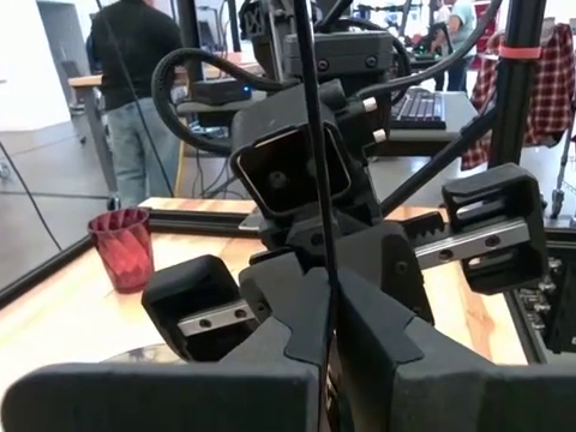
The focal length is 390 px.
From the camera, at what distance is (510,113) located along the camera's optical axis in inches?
19.71

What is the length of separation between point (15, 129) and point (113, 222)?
4.751m

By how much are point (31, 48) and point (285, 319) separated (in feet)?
18.015

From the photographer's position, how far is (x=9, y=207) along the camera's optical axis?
3.615 m

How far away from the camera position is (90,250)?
2.666 feet

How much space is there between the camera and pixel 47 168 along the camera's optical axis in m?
4.195

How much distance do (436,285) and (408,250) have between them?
494mm

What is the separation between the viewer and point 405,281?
0.521 feet

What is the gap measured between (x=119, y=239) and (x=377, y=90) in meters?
0.481

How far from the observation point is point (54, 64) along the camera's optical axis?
15.084 ft

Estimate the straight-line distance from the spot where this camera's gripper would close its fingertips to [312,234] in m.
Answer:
0.076

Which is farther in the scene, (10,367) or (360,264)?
(10,367)

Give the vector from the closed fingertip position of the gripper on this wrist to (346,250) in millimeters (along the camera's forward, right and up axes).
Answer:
(52, 11, 6)

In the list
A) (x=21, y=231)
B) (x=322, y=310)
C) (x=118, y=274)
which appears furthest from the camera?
(x=21, y=231)

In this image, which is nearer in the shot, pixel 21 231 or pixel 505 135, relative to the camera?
pixel 505 135

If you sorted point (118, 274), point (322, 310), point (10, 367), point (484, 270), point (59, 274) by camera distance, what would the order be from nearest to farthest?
point (322, 310)
point (484, 270)
point (10, 367)
point (118, 274)
point (59, 274)

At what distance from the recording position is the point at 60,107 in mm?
4737

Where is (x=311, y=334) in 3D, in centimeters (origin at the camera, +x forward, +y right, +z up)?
(6.7, 0.4, -2.1)

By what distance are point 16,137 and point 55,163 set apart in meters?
0.721

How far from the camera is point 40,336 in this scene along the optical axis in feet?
1.831

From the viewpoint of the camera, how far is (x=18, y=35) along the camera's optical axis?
424.4 cm

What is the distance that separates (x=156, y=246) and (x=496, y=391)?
0.817 meters

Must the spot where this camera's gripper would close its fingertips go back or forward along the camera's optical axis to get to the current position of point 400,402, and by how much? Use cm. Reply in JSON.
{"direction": "back", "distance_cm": 5.2}

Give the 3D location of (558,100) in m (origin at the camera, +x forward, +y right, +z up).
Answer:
(2.028, 1.448, 0.619)

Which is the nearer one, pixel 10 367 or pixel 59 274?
pixel 10 367

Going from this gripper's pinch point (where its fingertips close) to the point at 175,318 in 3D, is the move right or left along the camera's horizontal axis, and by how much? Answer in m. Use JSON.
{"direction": "left", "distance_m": 0.069}

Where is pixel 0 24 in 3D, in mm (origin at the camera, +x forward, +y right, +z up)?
(4097, -2992, 1994)
